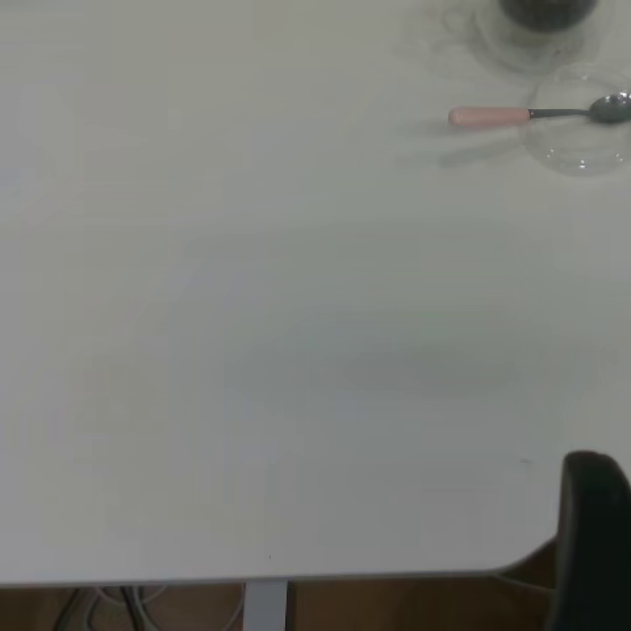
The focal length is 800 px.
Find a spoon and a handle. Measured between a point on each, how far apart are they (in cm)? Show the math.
Spoon: pixel (618, 108), depth ≈ 56.7 cm
Handle: pixel (463, 117), depth ≈ 56.6 cm
Gap across the image ≈ 10.9 cm
Depth gap = 56.7 − 56.6 = 0.1 cm
Straight-line distance = √(gap across the image² + depth gap²) = √(10.9² + 0.1²) = 10.9 cm
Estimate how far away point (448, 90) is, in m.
0.580
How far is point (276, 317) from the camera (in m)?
0.501
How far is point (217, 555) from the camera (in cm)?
43.9
